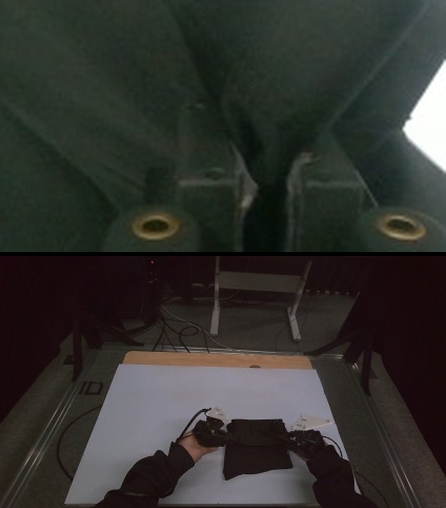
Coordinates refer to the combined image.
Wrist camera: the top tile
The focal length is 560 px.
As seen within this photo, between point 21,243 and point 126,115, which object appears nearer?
point 126,115

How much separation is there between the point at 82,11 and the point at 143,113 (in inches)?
1.17

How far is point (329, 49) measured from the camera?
9.4 cm

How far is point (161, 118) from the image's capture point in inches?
4.75

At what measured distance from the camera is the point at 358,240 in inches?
2.80

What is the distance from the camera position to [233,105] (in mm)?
97

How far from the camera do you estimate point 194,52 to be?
111 mm

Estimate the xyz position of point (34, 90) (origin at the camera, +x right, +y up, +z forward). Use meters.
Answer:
(-0.050, 0.009, 0.144)

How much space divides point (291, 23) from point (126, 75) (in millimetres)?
45

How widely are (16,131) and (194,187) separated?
10.6 centimetres

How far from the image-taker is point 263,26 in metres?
0.102

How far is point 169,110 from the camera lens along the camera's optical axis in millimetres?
120

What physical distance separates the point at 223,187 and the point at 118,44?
0.200 ft

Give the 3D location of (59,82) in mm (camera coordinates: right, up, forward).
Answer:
(-41, 11, 138)

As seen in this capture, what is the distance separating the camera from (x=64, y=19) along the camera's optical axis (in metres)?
0.133
